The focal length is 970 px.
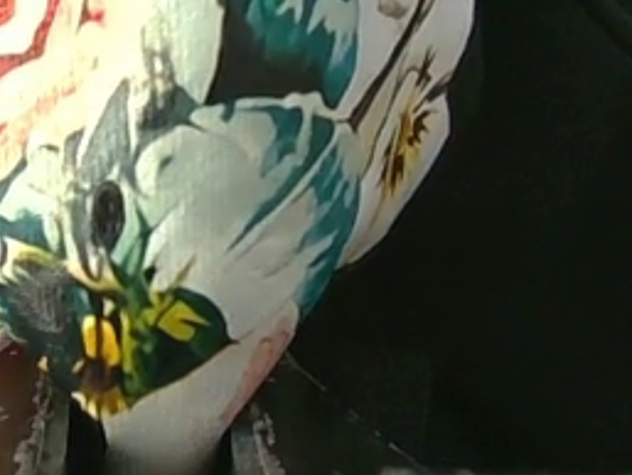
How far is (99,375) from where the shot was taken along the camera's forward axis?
3.27 inches

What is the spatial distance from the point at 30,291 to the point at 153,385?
0.013 m

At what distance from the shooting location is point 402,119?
95 millimetres

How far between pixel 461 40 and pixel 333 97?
0.089ft

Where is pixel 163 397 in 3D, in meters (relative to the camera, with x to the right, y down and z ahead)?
(-0.013, 0.014, 0.085)

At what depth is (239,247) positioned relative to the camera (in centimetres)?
8.1

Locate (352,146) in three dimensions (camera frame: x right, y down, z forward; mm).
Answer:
(3, -8, 86)

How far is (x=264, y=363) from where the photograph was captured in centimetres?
8.9

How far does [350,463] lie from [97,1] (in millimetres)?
42

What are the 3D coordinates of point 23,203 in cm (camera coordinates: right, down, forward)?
(-2.5, -0.3, 8.0)

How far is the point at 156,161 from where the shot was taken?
0.076m

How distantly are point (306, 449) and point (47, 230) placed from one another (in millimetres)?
29

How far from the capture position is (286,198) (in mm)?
81

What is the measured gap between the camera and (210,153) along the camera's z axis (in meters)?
0.077

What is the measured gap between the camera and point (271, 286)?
0.084m

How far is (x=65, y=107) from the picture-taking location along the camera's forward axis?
77 millimetres
